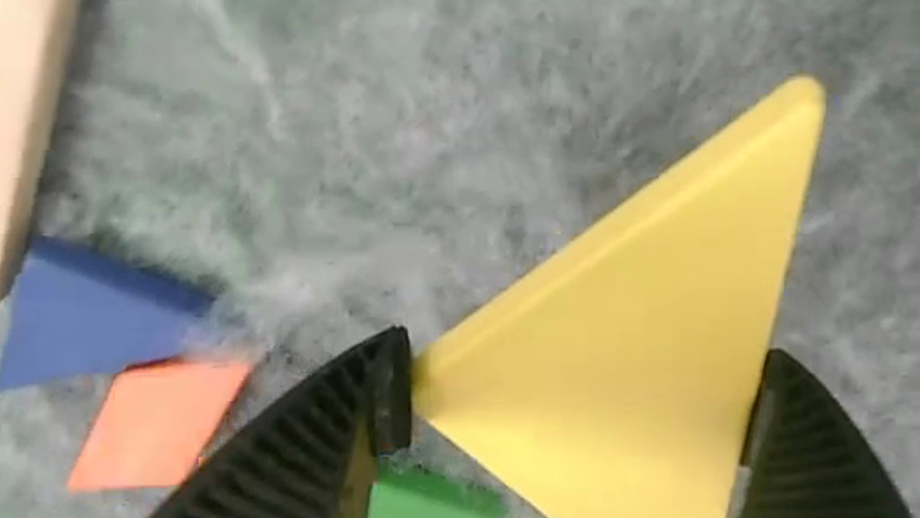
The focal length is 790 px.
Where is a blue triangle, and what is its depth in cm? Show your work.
Location: (91, 313)
Edge pixels: (13, 311), (179, 353)
Size in pixels = √((179 - 13)² + (353 - 311)²) = 171 px
True size ≈ 3.7 cm
Depth = focal length × true size / size in pixels = 790 × 3.7 / 171 = 17.1 cm
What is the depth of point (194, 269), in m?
0.18
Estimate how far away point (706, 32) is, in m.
0.14
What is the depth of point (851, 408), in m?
0.18
